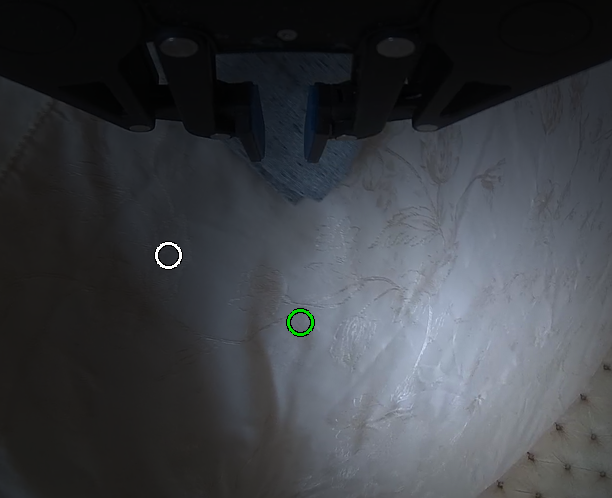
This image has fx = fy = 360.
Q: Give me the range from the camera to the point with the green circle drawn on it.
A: Roughly 11.0 inches.
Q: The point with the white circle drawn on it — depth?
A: Roughly 8.3 inches.
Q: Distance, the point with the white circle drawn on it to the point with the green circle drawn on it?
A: Roughly 4.6 inches.
